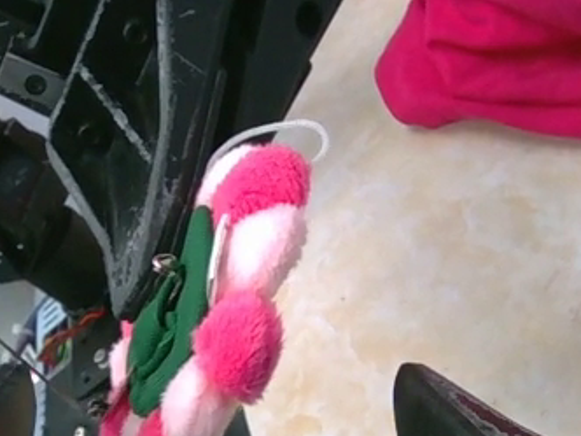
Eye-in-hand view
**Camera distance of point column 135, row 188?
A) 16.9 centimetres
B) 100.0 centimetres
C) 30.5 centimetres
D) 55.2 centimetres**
A

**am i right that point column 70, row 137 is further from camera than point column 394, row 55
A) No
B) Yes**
A

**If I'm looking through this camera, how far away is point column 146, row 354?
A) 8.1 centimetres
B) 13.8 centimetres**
B

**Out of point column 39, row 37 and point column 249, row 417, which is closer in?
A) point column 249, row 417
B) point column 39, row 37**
B

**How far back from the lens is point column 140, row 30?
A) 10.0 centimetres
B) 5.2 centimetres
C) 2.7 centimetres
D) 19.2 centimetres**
D

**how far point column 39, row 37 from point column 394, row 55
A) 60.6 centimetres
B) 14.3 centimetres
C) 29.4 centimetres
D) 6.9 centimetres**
C

